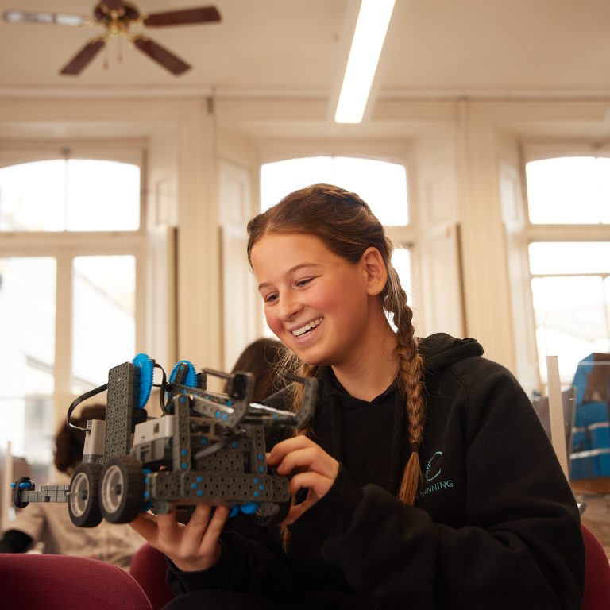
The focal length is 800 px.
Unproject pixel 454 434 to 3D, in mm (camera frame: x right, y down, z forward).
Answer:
(266, 230, 1426)

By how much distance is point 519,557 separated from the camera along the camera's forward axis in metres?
1.20

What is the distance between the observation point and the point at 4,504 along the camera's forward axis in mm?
3465

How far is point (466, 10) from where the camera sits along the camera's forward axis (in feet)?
16.7

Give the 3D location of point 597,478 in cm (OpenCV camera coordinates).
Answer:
(108, 64, 295)

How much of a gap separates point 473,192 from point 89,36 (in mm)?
2932

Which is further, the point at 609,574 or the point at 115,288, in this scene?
the point at 115,288

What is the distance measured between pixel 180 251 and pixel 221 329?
644mm

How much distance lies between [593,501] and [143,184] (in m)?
4.43

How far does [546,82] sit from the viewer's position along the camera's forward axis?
6066mm

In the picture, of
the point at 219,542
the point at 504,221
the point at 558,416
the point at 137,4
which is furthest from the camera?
the point at 504,221

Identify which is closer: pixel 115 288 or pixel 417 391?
pixel 417 391

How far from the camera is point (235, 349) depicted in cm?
571

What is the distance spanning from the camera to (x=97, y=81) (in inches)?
231

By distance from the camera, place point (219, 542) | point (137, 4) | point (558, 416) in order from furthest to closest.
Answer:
point (137, 4)
point (558, 416)
point (219, 542)

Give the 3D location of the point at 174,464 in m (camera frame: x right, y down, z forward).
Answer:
(-0.17, 0.21, 1.06)

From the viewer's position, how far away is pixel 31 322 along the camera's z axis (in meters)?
6.08

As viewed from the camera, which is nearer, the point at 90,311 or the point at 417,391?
the point at 417,391

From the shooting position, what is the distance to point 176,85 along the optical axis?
19.5 ft

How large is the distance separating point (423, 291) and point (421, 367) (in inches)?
184

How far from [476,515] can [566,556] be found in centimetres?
16

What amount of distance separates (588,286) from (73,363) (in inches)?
158

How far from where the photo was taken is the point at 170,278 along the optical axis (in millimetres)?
5730
